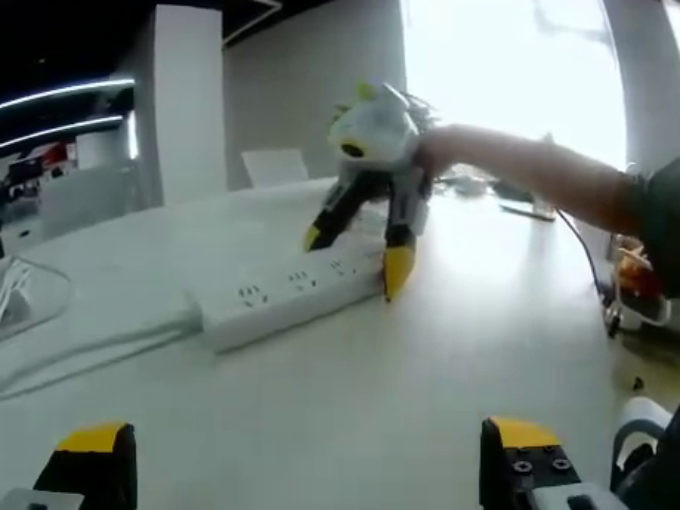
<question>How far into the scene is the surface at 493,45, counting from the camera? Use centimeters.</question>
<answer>Around 164.9 cm.</answer>
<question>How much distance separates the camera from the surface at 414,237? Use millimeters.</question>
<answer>That's 294 mm.</answer>
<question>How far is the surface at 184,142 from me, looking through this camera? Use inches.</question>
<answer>It's about 99.3 in away.</answer>
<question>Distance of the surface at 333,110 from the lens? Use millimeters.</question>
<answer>It's 2525 mm away.</answer>
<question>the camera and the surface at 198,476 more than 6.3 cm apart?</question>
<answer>Yes</answer>
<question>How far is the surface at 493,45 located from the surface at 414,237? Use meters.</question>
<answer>roughly 2.254 m</answer>
